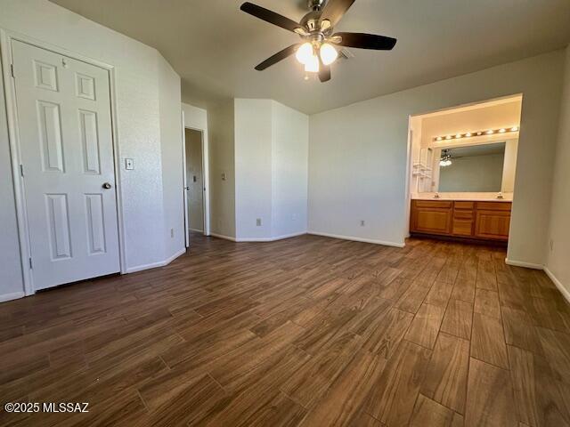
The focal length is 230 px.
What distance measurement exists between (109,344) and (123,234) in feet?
4.59

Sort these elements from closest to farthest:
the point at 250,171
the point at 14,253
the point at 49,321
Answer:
1. the point at 49,321
2. the point at 14,253
3. the point at 250,171

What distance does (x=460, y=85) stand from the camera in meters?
3.06

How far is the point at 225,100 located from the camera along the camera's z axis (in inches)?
154

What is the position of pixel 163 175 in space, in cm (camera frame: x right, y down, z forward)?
(-150, -47, 279)

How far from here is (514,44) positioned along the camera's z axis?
7.81ft

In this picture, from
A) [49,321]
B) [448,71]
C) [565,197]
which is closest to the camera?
[49,321]

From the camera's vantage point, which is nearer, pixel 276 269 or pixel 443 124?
pixel 276 269

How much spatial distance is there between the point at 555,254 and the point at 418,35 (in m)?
2.66

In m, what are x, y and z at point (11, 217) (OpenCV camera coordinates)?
(-2.23, 0.03, 1.84)

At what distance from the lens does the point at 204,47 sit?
248 centimetres

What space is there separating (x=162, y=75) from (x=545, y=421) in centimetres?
396

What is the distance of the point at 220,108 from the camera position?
412 centimetres

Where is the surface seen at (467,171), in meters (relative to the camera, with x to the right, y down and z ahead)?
(3.62, -0.84, 4.49)

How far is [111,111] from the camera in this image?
229 cm

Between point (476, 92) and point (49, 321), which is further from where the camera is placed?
point (476, 92)

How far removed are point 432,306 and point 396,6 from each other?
2.48 metres

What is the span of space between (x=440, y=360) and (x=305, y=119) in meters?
4.42

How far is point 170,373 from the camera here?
1143 mm

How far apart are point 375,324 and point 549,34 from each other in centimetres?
326

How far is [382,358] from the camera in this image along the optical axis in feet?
4.13

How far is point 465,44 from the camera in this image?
2375 millimetres
